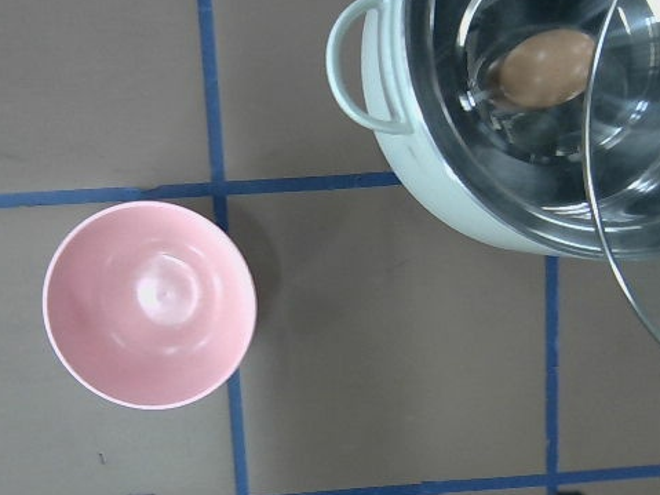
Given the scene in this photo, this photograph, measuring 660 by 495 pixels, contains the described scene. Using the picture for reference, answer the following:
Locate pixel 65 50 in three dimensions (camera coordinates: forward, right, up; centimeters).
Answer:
(43.0, -17.9, 13.3)

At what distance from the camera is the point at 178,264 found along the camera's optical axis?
1.447 feet

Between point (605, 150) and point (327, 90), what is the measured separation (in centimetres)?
18.6

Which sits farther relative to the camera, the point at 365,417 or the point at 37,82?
the point at 365,417

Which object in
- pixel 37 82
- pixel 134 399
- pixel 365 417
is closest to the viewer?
pixel 134 399

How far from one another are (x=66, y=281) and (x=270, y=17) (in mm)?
224

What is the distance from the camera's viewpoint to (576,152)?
0.415 metres

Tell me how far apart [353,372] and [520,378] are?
0.126 metres

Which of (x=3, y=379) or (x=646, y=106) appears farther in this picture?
(x=3, y=379)

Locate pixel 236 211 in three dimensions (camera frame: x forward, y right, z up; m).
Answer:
(0.451, -0.066, 0.025)

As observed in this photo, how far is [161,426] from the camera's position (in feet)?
1.514

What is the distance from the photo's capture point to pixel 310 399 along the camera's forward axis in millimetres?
469

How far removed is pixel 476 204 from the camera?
1.084 feet

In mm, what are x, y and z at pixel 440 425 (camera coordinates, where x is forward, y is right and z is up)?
(480, 83, -134)

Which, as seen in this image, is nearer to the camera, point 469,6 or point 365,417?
point 469,6

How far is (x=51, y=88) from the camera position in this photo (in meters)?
0.432

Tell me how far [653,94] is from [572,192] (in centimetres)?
8.6

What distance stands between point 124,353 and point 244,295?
99 millimetres

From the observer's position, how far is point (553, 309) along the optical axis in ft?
1.568

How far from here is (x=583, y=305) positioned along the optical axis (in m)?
0.480

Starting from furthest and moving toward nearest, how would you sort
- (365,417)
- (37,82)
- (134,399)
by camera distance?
(365,417), (37,82), (134,399)

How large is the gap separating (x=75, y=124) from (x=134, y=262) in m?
0.103

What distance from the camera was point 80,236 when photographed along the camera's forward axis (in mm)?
395
